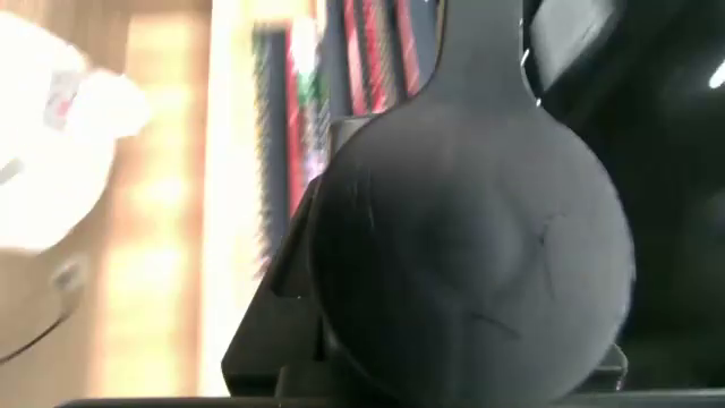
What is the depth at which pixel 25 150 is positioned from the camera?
0.373 meters

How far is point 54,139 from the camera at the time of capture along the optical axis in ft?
1.358

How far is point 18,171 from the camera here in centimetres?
36.3

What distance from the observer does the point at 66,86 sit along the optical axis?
0.446 m

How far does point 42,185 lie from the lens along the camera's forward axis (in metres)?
0.399

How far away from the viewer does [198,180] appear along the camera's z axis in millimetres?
639

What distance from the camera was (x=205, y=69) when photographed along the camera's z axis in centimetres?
70.2

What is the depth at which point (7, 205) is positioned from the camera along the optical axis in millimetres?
424
